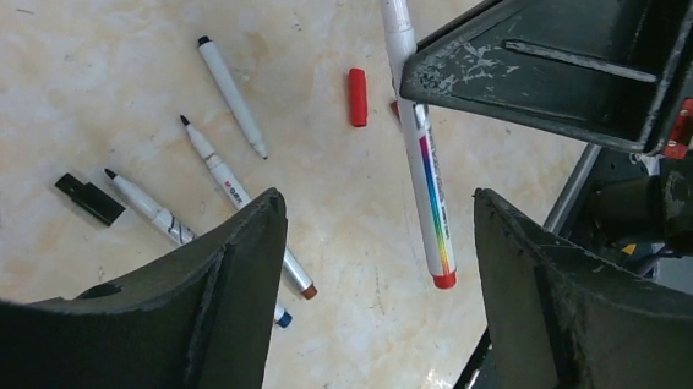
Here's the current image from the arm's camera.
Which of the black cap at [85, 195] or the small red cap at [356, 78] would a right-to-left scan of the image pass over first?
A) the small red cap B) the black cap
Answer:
A
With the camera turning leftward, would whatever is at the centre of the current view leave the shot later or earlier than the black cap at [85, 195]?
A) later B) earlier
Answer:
B
